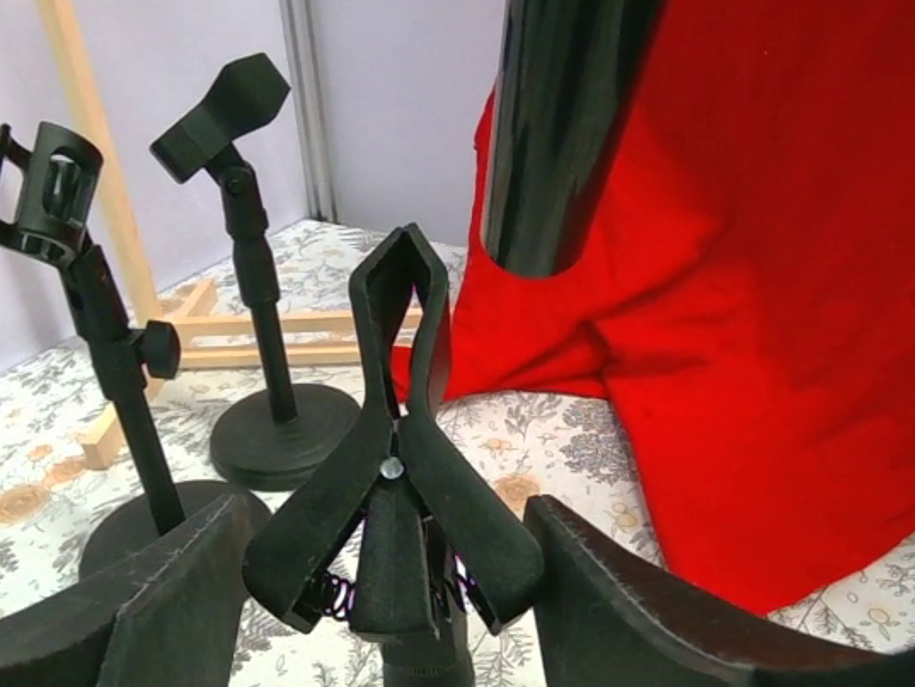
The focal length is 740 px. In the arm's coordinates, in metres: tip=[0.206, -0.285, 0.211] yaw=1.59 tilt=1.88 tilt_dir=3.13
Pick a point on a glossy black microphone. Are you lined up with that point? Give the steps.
Glossy black microphone: pixel (564, 133)
Spot straight below the gripper: (389, 502)
Gap right in the image: about 0.047 m
Gap up in the image: about 0.075 m
Image right, in the arm's axes = (cos(yaw), sin(yaw)) = (cos(1.59), sin(1.59)) = (-0.019, 1.000)
Image up, in the arm's axes = (-sin(yaw), cos(yaw)) = (-1.000, -0.019)
Move = gap right * image right + gap up * image up = 0.047 * (-0.019, 1.000) + 0.075 * (-1.000, -0.019) = (-0.076, 0.046) m
Goal = tip + move = (0.206, -0.285) + (-0.076, 0.046) = (0.130, -0.239) m
Length of the move = sqrt((-0.076)^2 + 0.046^2) = 0.089 m
Lined up (within 0.02 m)? 0.089 >= 0.02, so no
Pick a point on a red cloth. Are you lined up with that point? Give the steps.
Red cloth: pixel (835, 299)
Spot straight below the gripper: (389, 502)
Gap right in the image: about 0.270 m
Gap up in the image: about 0.310 m
Image right, in the arm's axes = (cos(yaw), sin(yaw)) = (cos(1.59), sin(1.59)) = (-0.019, 1.000)
Image up, in the arm's axes = (-sin(yaw), cos(yaw)) = (-1.000, -0.019)
Move = gap right * image right + gap up * image up = 0.270 * (-0.019, 1.000) + 0.310 * (-1.000, -0.019) = (-0.315, 0.264) m
Goal = tip + move = (0.206, -0.285) + (-0.315, 0.264) = (-0.109, -0.021) m
Length of the move = sqrt((-0.315)^2 + 0.264^2) = 0.411 m
Lined up (within 0.02 m)? 0.411 >= 0.02, so no
